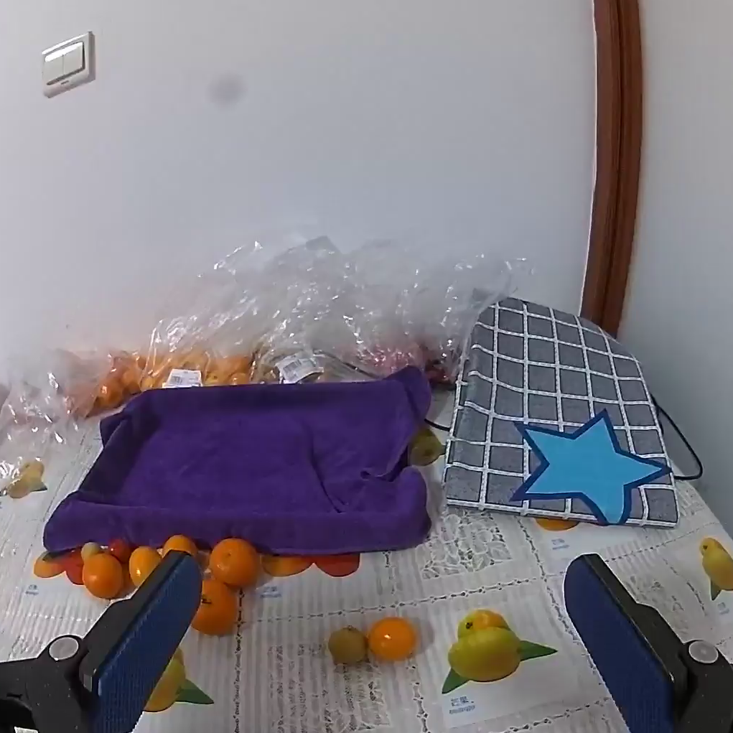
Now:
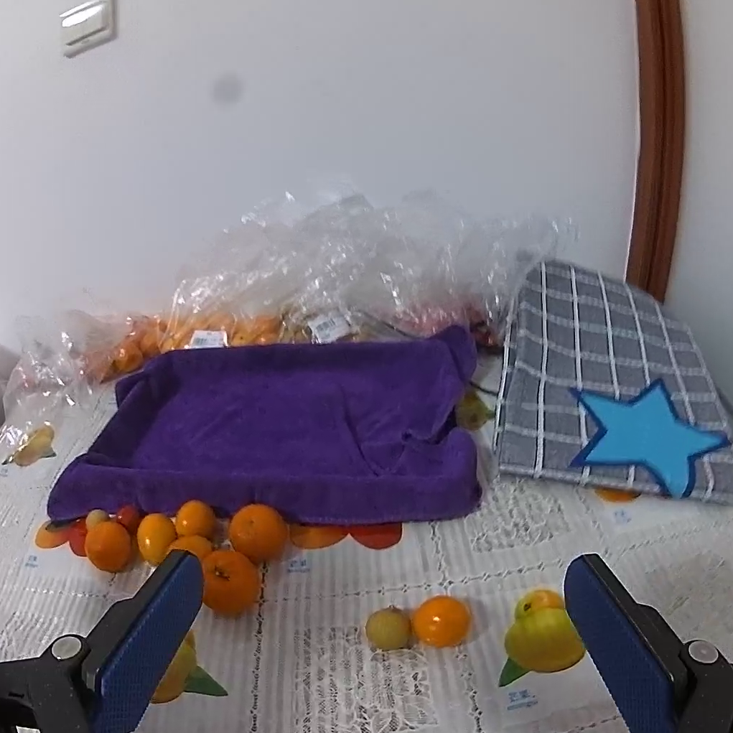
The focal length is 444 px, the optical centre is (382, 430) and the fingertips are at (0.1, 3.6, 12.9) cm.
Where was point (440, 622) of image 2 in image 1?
[390, 640]
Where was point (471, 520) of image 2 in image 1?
[421, 549]
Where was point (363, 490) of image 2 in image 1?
[326, 525]
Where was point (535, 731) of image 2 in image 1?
[474, 732]
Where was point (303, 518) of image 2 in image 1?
[274, 549]
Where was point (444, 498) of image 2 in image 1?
[396, 532]
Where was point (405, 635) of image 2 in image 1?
[362, 650]
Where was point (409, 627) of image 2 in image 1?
[365, 644]
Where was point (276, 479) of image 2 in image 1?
[249, 515]
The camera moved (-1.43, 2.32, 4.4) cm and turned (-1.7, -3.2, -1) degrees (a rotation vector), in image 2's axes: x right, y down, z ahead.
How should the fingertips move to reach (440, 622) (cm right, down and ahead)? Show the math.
Match in image 1: (390, 640)
Lens distortion: too large to triangulate
Depth by eye ≈ 23.3 cm
Right of the camera ≈ 3.3 cm
Down from the camera ≈ 10.9 cm
From the fingertips = (right, down, depth) − fingertips = (3.3, 10.9, 23.3) − (0.1, 3.6, 12.9) = (3.2, 7.3, 10.4) cm
Between the fingers? no
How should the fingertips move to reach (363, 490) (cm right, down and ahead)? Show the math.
Match in image 1: (326, 525)
Lens distortion: too large to triangulate
Depth by eye ≈ 30.7 cm
Right of the camera = (x − centre x) × depth ÷ focal length = (363 − 382) × 30.7 ÷ 444 = -1.3 cm
Down from the camera = (y − centre y) × depth ÷ focal length = (490 − 430) × 30.7 ÷ 444 = 4.1 cm
From the fingertips = (right, down, depth) − fingertips = (-1.3, 4.1, 30.7) − (0.1, 3.6, 12.9) = (-1.4, 0.5, 17.8) cm
Between the fingers? no
